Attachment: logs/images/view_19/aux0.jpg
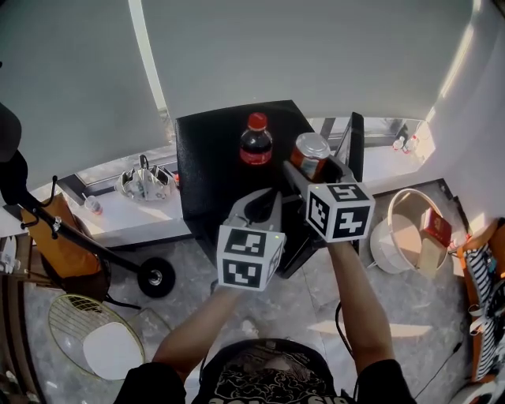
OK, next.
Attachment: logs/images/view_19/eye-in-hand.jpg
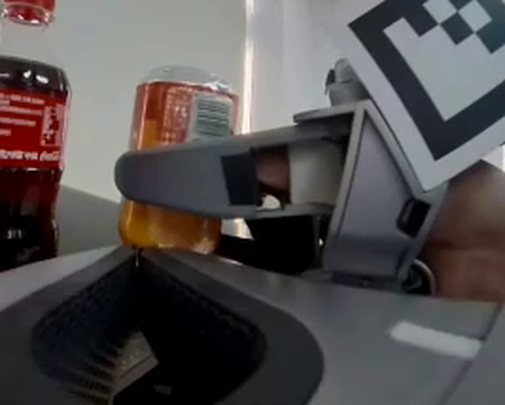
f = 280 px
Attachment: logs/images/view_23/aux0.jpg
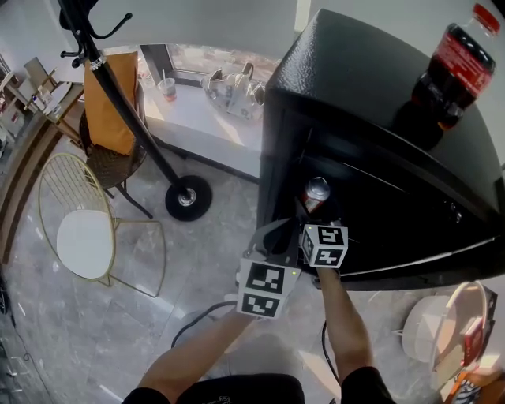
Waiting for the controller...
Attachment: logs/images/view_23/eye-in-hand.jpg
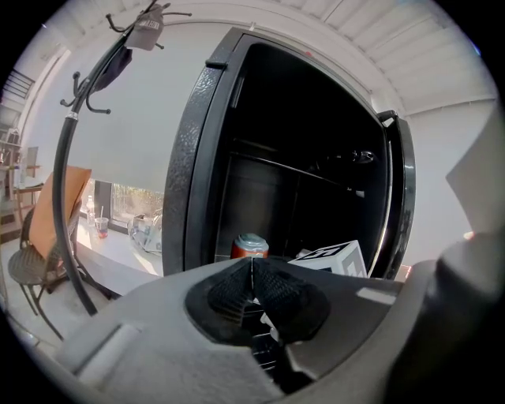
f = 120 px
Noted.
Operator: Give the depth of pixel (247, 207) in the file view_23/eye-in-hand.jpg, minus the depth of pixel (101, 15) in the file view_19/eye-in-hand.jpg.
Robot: -0.166 m
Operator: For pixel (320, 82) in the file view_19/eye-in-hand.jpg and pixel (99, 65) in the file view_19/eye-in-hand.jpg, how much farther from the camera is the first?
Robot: 1.834 m
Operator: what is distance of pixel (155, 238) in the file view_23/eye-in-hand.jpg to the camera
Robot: 0.516 m
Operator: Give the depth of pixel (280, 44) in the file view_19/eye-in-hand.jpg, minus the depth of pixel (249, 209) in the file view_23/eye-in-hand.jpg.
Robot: 1.097 m
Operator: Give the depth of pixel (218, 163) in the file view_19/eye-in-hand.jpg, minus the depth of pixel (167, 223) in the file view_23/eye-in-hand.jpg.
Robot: 0.039 m
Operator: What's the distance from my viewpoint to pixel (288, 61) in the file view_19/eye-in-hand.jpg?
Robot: 1.564 m
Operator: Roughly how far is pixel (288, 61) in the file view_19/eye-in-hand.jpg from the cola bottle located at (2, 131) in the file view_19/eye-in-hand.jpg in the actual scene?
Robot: 1.699 m
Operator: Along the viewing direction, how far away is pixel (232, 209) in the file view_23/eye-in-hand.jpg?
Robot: 0.404 m
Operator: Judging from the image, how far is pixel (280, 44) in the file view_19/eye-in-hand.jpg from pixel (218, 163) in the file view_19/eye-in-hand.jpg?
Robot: 1.654 m
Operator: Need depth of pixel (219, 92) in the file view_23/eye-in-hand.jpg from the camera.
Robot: 0.078 m
